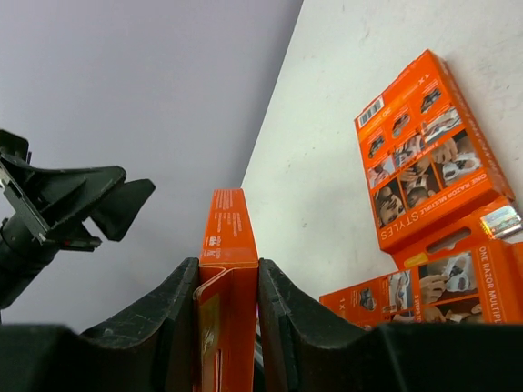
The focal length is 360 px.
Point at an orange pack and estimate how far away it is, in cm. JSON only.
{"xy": [433, 172], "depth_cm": 27.8}
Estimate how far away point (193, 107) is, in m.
0.743
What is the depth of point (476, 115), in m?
0.289
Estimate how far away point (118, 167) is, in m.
0.319
